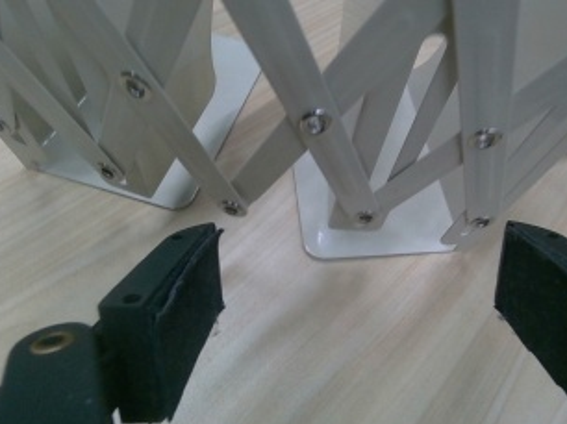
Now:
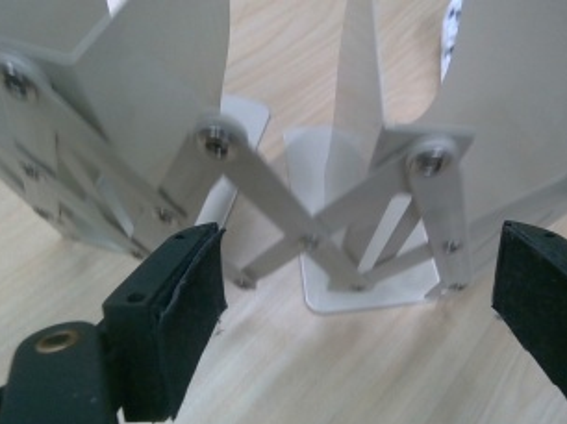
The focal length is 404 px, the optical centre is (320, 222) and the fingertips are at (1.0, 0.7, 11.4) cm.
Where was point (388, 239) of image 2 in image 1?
[409, 129]
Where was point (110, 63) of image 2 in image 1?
out of view
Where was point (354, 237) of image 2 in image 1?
[369, 125]
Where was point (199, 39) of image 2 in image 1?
out of view
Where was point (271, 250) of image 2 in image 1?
[267, 145]
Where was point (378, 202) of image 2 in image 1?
[406, 54]
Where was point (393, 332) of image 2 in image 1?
[404, 283]
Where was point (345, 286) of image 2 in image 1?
[351, 213]
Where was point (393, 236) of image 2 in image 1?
[417, 121]
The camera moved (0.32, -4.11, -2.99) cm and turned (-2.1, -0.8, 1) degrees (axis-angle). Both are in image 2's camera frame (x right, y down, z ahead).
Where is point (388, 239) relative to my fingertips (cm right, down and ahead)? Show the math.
In image 1: (409, 129)
Lens distortion: small
Corrected for the turn = (409, 129) rotated by (2.1, 0.8, -1) degrees = (414, 111)
Parallax in y = 111 − 239 = -128 px
Pixels from centre = 111 − 222 = -111 px
Depth = (focal length × move down − pixels from centre × move ahead) / parallax = (404 × (-4.11) − (-111) × (-2.99)) / (-128) = (-1660.44 − 331.89) / (-128) = -1992.33 / (-128) = 15.6 cm
Right of the camera = (x − centre x) × depth / focal length = (388 − 320) × 15.6 / 404 = 2.6 cm
Down from the camera = (y − centre y) × depth / focal length = (239 − 222) × 15.6 / 404 = 0.7 cm
Offset = (right, down, depth) − fingertips = (2.6, 0.7, 15.6) − (1.0, 0.7, 11.4) = (1.6, 0.0, 4.2) cm
Would the fingertips close on that exact spot? no
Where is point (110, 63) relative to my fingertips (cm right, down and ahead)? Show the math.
In image 1: out of view, so can't triangulate
Depth ≈ 11.6 cm
Right of the camera = (x − centre x) × depth / focal length = (110 − 320) × 11.6 / 404 = -6.0 cm
Down from the camera = (y − centre y) × depth / focal length = (63 − 222) × 11.6 / 404 = -4.6 cm
Offset = (right, down, depth) − fingertips = (-6.0, -4.6, 11.6) − (1.0, 0.7, 11.4) = (-7.0, -5.3, 0.2) cm
Would the fingertips close on that exact spot? no
